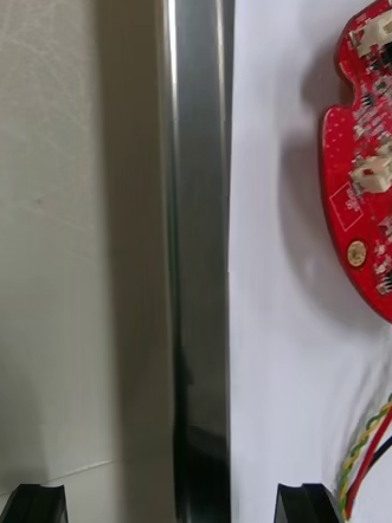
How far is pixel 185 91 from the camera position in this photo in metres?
0.10

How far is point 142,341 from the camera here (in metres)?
0.11

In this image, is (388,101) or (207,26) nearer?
(207,26)

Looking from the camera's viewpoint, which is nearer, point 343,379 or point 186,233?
point 186,233

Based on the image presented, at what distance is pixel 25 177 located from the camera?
9.7 centimetres

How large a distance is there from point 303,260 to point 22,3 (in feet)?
0.28

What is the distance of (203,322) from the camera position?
0.11 m

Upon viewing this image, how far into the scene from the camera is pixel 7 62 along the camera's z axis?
0.304ft

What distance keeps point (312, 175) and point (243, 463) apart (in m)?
0.08

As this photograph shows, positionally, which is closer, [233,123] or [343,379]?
[233,123]

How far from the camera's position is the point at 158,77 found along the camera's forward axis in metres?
0.10

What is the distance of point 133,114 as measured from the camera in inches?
4.11

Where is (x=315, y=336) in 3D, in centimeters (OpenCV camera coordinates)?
(3.2, 2.1, 12.9)

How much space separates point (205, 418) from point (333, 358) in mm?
43

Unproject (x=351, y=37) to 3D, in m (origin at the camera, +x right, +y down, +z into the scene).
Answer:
(0.037, -0.054, 0.114)

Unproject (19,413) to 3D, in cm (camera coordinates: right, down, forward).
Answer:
(-4.0, 3.5, 10.4)

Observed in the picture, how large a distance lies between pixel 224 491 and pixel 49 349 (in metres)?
0.06

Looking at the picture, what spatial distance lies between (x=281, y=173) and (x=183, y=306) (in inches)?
1.62

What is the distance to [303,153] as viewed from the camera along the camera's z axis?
0.12 meters

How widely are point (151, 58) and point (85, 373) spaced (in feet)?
0.24

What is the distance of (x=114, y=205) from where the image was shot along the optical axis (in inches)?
4.17
